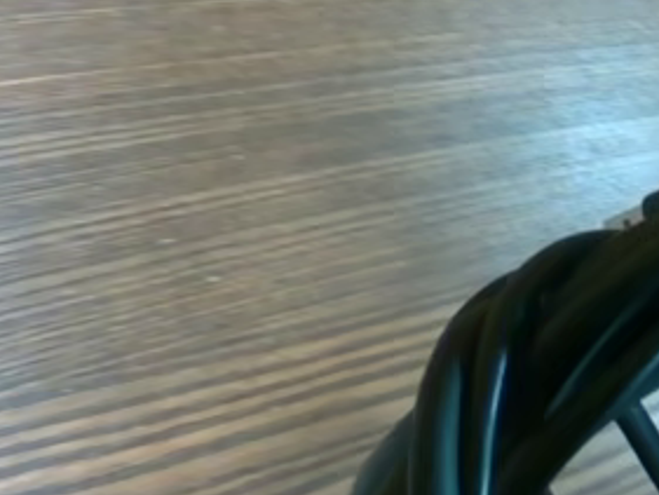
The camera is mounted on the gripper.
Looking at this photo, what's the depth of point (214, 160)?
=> 20.7 centimeters
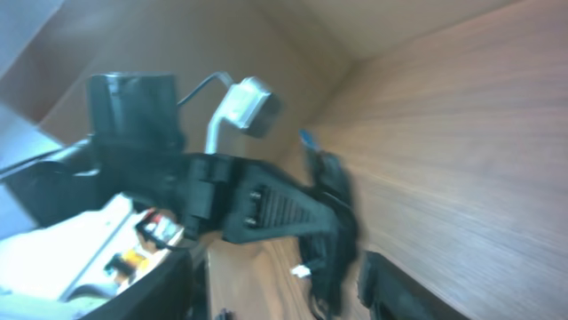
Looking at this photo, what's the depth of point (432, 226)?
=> 32.6 centimeters
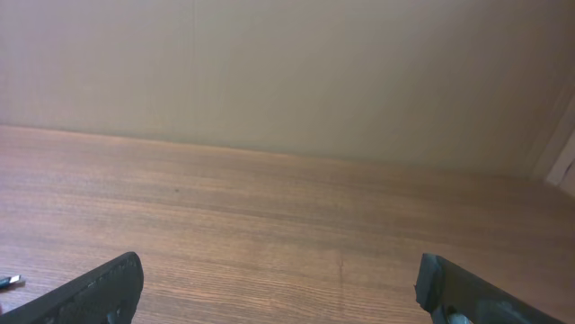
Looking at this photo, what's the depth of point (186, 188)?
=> 47.5 centimeters
